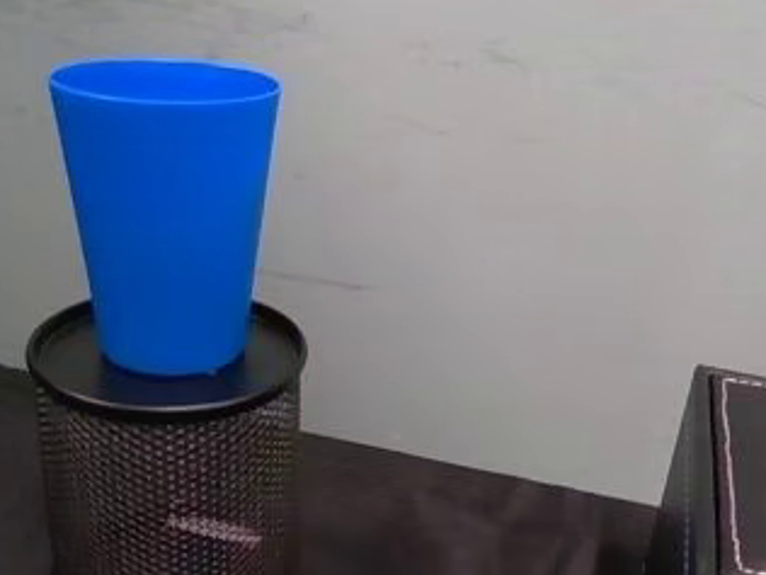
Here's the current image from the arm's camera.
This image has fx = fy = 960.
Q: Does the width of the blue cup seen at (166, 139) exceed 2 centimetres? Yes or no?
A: Yes.
